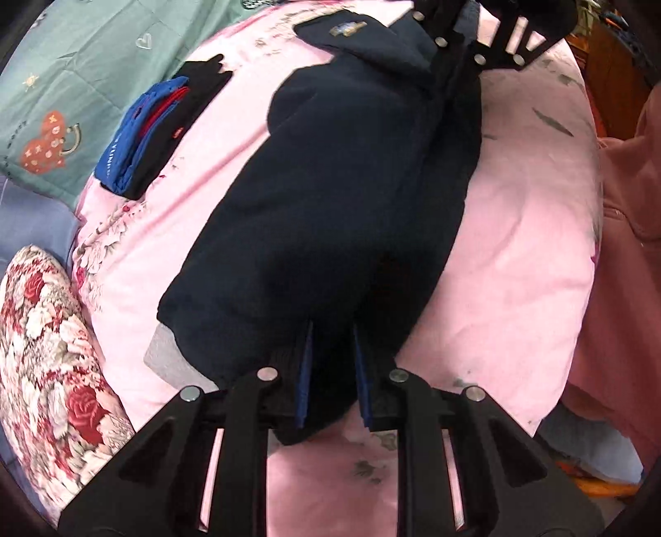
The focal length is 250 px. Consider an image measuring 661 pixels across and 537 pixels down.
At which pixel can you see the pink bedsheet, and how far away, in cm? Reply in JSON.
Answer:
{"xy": [516, 256], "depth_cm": 11.0}

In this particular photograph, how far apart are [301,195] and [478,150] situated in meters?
0.12

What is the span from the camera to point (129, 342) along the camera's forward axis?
0.22 m

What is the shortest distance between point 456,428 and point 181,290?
0.16m

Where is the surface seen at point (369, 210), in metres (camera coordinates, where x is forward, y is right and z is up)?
(0.123, 0.020, 0.026)

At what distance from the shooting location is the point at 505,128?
0.14 metres

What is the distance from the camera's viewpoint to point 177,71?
35.0 cm

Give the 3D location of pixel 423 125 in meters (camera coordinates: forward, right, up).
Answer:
(0.133, 0.058, 0.084)

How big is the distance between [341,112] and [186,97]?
13.13 inches

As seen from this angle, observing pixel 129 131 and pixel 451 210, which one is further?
pixel 129 131

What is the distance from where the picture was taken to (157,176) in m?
0.29

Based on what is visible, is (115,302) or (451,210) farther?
(115,302)

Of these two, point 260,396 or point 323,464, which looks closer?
point 260,396

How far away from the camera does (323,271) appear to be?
0.12 m

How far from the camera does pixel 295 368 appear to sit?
0.08 metres

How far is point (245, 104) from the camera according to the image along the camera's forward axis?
0.28 meters

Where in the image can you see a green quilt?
[61, 83]

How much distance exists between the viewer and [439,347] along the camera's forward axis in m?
0.11

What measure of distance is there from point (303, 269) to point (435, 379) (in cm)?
8.6
